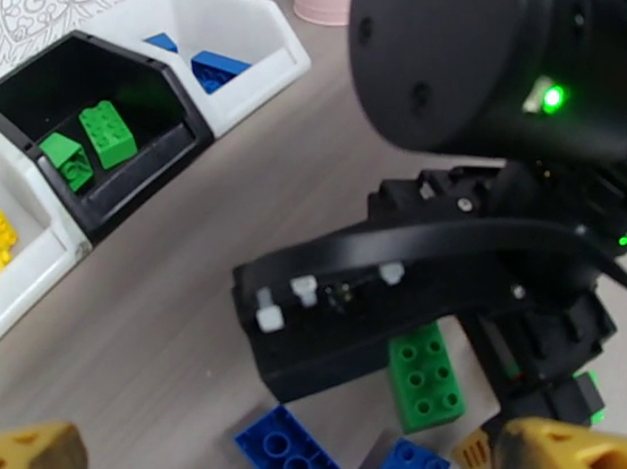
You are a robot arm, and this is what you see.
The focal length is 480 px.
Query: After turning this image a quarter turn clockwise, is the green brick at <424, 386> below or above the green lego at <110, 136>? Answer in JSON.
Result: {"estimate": "below"}
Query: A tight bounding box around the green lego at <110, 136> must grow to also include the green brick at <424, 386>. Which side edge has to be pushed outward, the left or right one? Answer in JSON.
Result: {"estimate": "right"}
